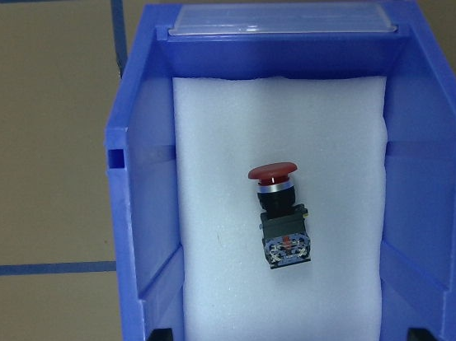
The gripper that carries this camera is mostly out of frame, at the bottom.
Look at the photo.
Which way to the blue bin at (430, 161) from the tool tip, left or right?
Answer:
Right.
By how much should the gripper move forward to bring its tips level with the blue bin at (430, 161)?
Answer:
About 3.5 inches.
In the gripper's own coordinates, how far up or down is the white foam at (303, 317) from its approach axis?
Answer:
2.6 inches down.
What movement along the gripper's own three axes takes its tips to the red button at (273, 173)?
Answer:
0.2 inches to the left, then 2.5 inches up, then 5.0 inches forward.
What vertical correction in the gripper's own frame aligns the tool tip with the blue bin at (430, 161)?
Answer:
2.8 inches up.
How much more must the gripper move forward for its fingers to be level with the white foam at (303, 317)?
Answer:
About 6.7 inches.
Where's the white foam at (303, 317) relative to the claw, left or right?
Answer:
Right.
